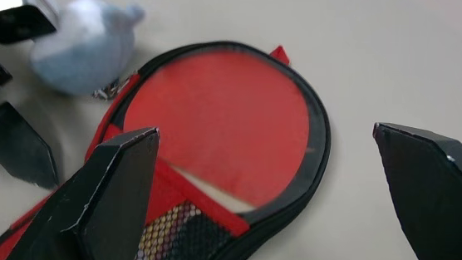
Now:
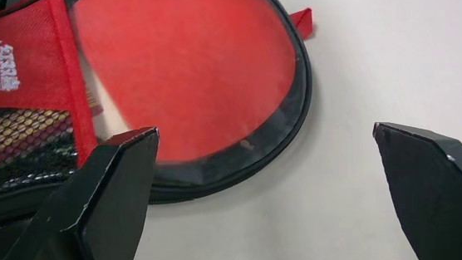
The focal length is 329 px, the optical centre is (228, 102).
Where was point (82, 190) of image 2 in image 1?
on the gripper
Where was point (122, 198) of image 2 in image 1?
on the gripper
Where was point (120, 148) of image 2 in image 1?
on the gripper
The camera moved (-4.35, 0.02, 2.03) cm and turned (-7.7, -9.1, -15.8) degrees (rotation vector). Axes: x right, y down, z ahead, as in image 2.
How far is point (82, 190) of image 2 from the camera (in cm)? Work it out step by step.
Same point in image 1: it moves with the camera, so can't triangulate
Depth ~ 6.5 cm
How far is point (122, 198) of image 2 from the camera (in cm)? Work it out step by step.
Same point in image 1: it moves with the camera, so can't triangulate
Depth ~ 7.3 cm
